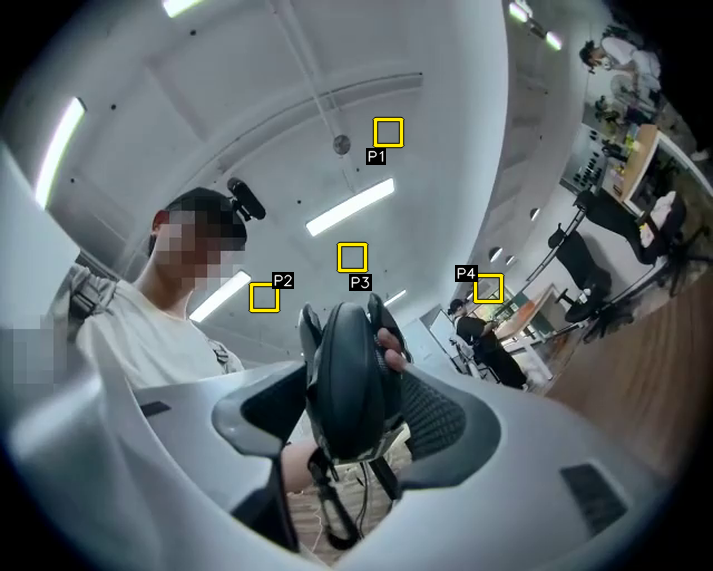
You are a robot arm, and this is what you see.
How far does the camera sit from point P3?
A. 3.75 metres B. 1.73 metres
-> A
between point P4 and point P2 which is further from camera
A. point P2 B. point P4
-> B
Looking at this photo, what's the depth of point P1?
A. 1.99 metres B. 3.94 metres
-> A
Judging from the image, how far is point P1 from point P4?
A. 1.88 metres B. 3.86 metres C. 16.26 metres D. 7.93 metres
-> D
